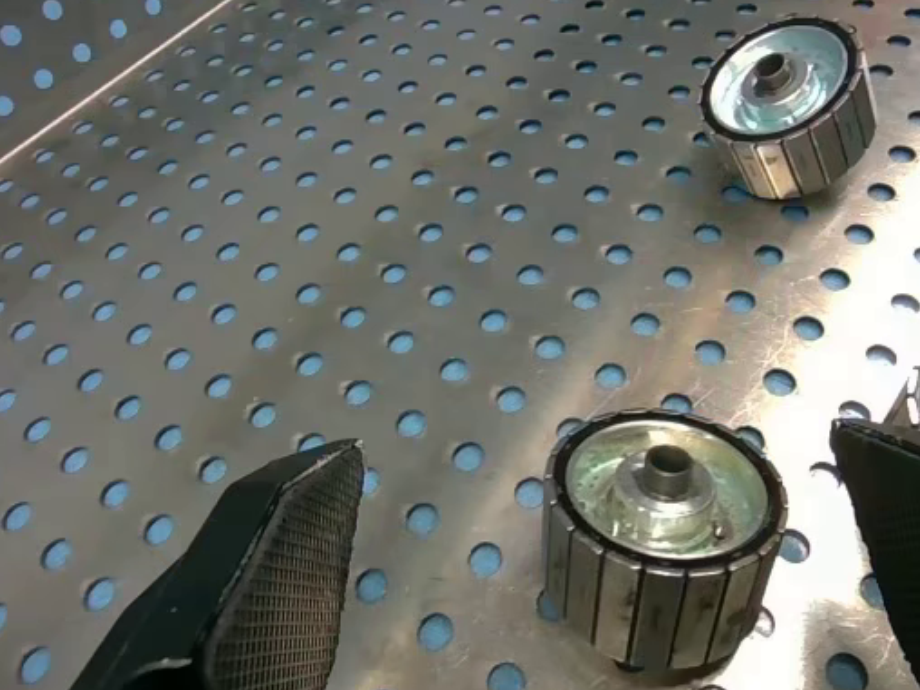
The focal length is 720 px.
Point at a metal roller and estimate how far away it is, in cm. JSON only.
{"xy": [663, 506], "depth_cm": 11.4}
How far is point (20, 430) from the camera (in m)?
0.180
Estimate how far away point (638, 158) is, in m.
0.203
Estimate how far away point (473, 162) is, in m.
0.213
